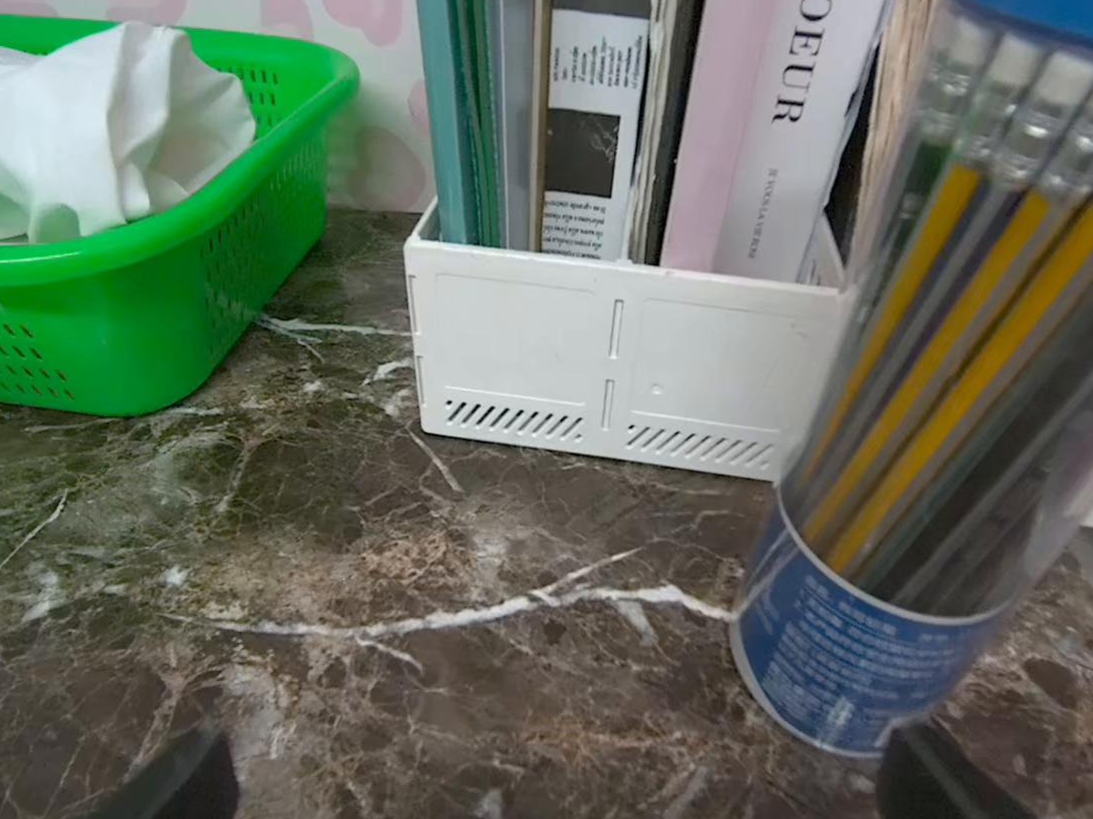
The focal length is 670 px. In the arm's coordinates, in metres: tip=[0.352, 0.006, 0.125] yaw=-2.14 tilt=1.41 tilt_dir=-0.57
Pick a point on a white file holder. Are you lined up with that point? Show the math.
White file holder: pixel (592, 358)
Spot straight below the gripper: below the picture
Offset right in the picture ≈ 0.017 m
Offset up in the picture ≈ 0.176 m
Picture right, in the arm's axes = (cos(yaw), sin(yaw)) = (cos(-2.14), sin(-2.14)) = (-0.539, -0.842)
Picture up, in the arm's axes = (-sin(yaw), cos(yaw)) = (0.842, -0.539)
Move = offset right * picture right + offset up * picture up = 0.017 * (-0.539, -0.842) + 0.176 * (0.842, -0.539) = (0.139, -0.109) m
New position = tip + move = (0.352, 0.006) + (0.139, -0.109) = (0.491, -0.103) m
Length of the move = sqrt(0.139^2 + (-0.109)^2) = 0.177 m
Lined up (within 0.02 m)? 0.177 >= 0.02, so no
